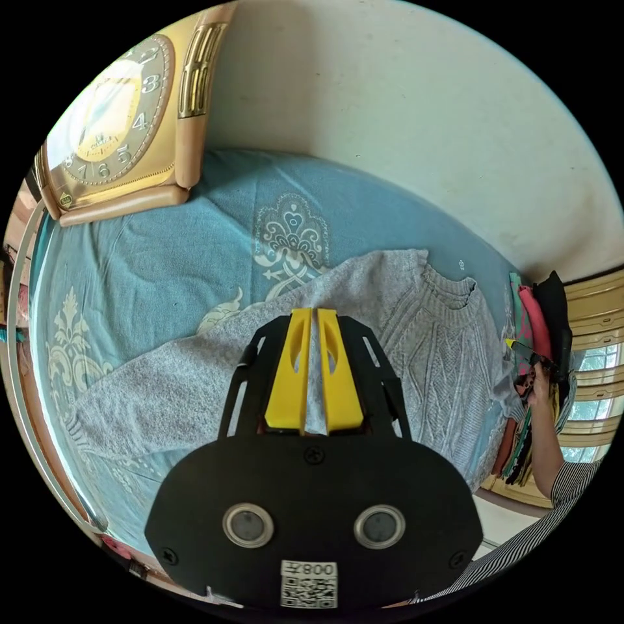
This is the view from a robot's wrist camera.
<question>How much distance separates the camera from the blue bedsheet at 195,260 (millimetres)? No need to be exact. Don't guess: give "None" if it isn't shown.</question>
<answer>around 187 mm</answer>
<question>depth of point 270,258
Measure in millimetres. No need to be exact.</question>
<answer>around 212 mm</answer>
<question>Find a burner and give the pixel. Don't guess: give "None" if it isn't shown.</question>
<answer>None</answer>
